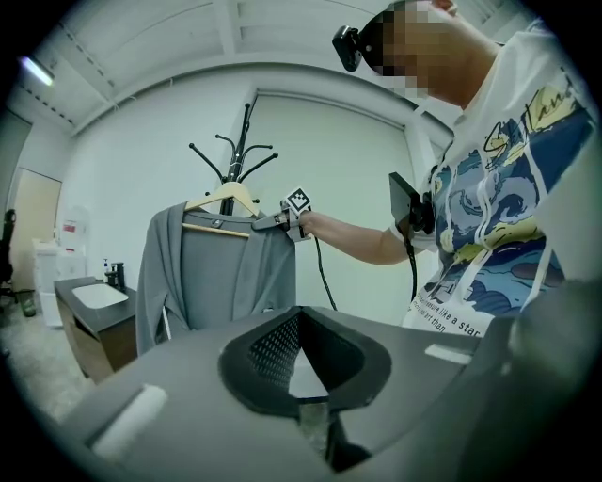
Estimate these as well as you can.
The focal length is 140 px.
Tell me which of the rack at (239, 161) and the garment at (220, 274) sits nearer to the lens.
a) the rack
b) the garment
b)
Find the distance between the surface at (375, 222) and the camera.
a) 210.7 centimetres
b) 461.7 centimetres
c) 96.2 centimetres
c)
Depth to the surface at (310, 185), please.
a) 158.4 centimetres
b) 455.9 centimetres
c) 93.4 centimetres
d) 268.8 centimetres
c)
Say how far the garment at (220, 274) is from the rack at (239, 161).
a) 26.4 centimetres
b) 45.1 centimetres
b)
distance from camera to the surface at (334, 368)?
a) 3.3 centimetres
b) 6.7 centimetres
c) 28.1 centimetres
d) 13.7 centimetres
b)
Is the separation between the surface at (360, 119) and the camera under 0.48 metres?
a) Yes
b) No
b)
